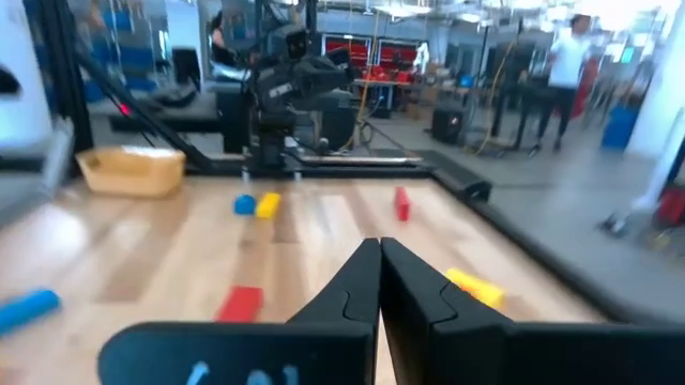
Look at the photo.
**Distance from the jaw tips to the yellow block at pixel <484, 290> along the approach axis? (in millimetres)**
About 217mm.

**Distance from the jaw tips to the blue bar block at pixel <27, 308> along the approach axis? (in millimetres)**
About 162mm.

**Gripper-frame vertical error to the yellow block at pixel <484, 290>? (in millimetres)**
169mm down.

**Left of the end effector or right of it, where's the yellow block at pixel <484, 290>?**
Right.

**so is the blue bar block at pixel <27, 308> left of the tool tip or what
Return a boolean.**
True

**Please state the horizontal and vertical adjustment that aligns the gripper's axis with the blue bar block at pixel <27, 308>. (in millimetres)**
301mm left / 151mm down.

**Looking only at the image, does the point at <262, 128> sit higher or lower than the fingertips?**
Higher.

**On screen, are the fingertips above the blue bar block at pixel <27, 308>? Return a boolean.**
True.

